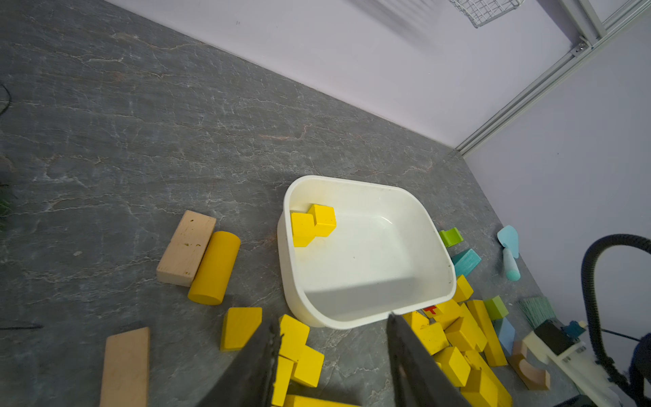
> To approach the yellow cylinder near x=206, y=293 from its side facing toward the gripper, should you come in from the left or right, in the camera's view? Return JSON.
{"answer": "right"}
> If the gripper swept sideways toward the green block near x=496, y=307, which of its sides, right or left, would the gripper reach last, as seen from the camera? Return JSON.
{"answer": "right"}
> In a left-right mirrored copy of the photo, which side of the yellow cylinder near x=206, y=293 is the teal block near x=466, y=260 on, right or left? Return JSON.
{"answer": "left"}
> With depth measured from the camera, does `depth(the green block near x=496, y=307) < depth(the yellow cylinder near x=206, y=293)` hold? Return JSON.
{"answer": "no"}
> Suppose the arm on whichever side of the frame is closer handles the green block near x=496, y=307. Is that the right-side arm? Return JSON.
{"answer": "yes"}
